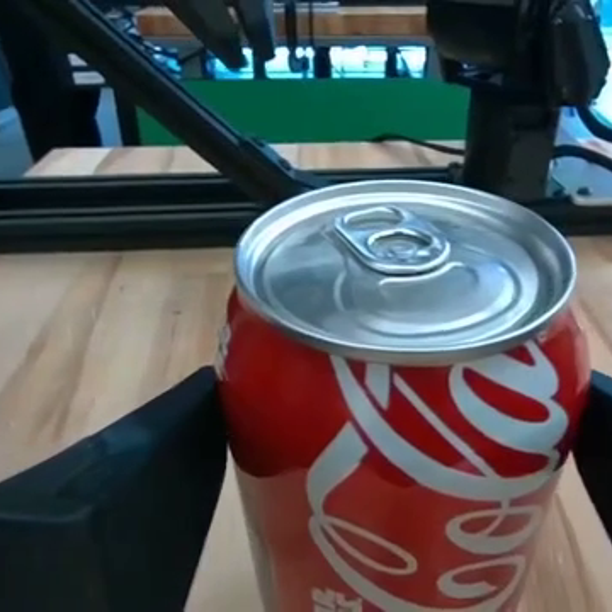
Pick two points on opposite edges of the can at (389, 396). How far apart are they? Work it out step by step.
Real size: about 5.8 cm
Edge pixels: (221, 396), (583, 396)
Apparent size = 583 - 221 = 362 px
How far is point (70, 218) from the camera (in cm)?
33.6
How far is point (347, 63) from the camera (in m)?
1.321
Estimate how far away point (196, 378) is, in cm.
9.8
